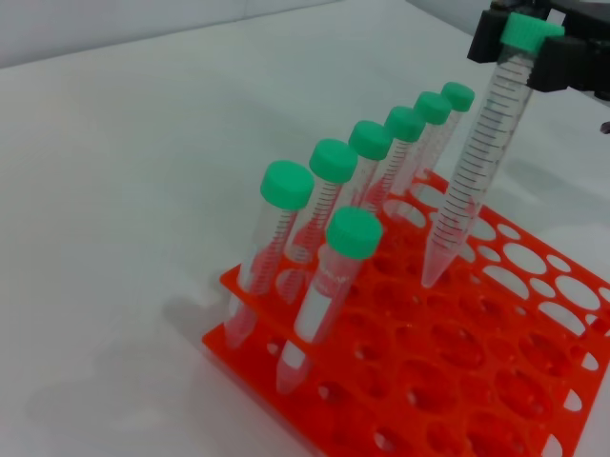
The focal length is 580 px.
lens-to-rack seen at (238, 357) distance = 294 millimeters
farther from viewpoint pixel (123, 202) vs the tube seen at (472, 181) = pixel (123, 202)
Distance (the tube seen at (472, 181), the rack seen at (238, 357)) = 147 millimeters
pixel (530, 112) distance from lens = 708 millimeters
